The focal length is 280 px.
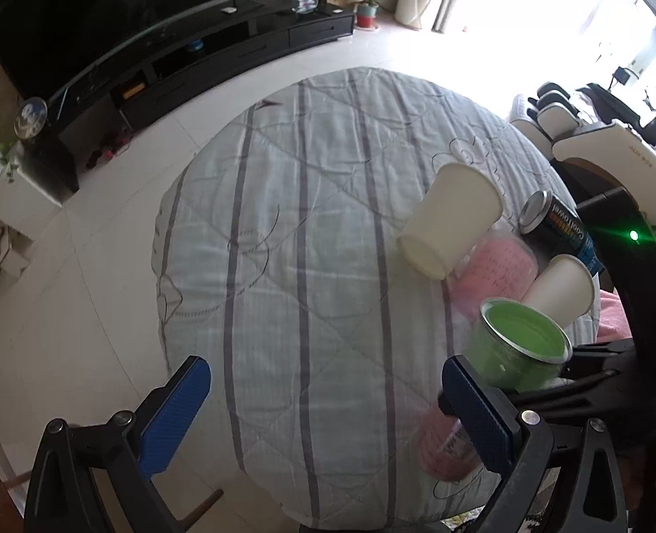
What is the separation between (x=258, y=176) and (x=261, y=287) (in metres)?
0.11

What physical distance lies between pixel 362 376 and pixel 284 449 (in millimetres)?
89

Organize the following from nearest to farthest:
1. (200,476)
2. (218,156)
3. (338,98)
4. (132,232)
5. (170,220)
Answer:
(170,220)
(218,156)
(338,98)
(200,476)
(132,232)

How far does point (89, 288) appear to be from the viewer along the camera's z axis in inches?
35.07

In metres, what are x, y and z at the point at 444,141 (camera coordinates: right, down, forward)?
(0.143, -0.155, 0.300)

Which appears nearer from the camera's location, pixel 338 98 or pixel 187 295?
pixel 187 295

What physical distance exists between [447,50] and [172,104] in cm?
208.2

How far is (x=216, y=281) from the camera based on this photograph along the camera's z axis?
8.95 inches

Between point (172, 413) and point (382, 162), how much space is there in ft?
0.93

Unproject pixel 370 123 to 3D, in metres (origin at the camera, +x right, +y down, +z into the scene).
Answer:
(0.050, -0.168, 0.297)

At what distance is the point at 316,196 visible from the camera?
0.26m

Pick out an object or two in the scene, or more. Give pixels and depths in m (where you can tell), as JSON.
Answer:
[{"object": "quilt-covered round table", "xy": [312, 250], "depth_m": 0.243}, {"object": "massage chair", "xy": [612, 159]}, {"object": "long black TV cabinet", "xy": [221, 46], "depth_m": 1.062}]

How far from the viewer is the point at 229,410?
196mm

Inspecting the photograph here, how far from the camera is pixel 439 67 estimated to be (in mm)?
1513

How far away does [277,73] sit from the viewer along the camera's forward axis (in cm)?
131.6

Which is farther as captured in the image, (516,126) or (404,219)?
(516,126)

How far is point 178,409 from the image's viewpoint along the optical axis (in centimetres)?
7.7

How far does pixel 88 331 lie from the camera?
838 millimetres
